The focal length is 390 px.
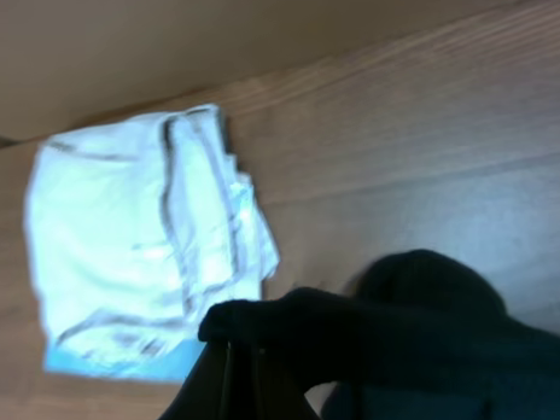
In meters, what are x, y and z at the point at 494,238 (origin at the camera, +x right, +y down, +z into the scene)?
(0.200, 0.027, 0.387)

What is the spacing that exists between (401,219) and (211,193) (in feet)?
0.640

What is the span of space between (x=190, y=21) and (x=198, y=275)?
0.245 m

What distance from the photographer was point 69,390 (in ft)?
1.557

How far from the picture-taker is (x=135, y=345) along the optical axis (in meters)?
0.395

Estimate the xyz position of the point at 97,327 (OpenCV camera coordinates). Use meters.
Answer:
(-0.196, 0.126, 0.401)

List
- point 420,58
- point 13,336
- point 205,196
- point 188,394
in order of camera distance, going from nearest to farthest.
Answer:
1. point 188,394
2. point 205,196
3. point 420,58
4. point 13,336

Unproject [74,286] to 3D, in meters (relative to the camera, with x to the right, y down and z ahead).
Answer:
(-0.229, 0.085, 0.415)

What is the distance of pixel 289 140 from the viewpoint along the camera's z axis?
18.14 inches

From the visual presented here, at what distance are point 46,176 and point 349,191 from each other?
0.344 metres

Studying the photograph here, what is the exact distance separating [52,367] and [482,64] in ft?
1.968

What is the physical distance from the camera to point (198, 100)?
0.502 metres

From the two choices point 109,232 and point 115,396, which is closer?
point 109,232

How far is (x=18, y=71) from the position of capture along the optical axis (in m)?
0.380

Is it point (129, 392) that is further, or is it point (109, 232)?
point (129, 392)

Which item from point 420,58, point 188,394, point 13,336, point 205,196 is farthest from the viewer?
point 13,336

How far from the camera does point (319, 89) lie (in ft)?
1.516

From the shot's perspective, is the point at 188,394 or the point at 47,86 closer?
the point at 188,394

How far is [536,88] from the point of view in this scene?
0.402m

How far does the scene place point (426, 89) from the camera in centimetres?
43.0

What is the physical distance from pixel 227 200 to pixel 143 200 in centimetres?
8.9

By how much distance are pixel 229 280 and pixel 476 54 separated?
0.343 metres

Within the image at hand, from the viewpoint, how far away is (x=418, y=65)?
43.7cm
